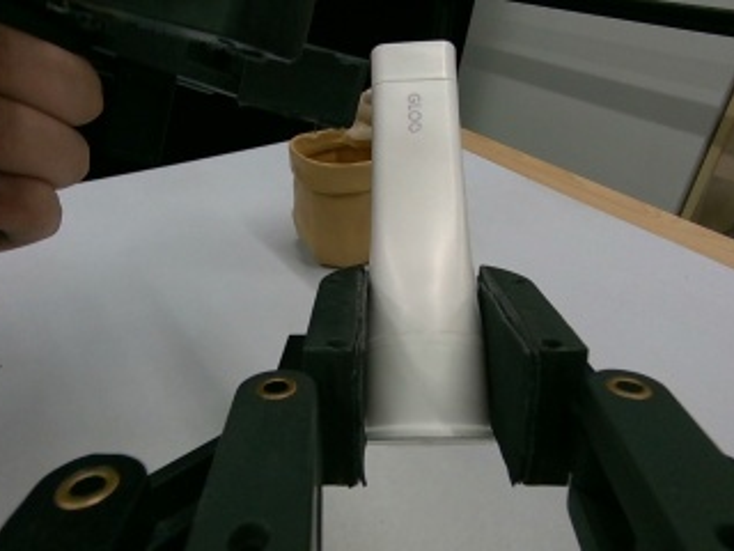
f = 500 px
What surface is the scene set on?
a white tabletop with a wooden edge
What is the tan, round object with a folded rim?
a small pot or cup
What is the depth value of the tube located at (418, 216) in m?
0.089
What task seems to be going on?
A gripper is holding up a slim white case marked GLOO above a table.
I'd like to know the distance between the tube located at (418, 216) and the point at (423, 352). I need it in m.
0.025
